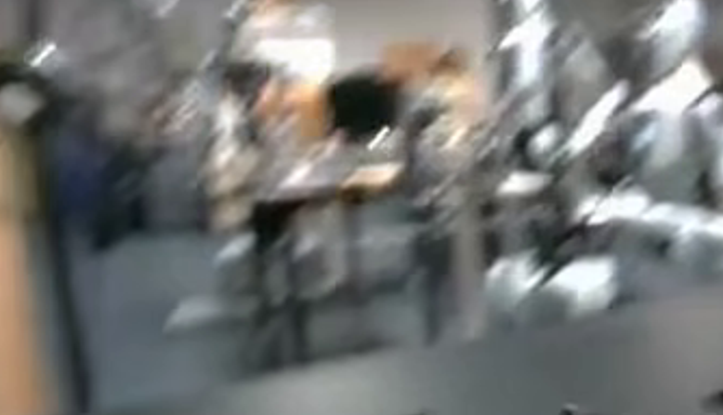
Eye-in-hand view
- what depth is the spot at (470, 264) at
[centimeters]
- Somewhere near 190.1 centimeters.
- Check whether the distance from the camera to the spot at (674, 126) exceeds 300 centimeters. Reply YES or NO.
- NO
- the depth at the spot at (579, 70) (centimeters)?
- About 281.8 centimeters.
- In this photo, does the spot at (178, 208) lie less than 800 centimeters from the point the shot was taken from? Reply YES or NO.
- YES
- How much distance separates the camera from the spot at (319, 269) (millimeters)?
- Its depth is about 4053 millimeters.
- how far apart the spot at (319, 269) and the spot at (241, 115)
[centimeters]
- Roughly 99.5 centimeters.
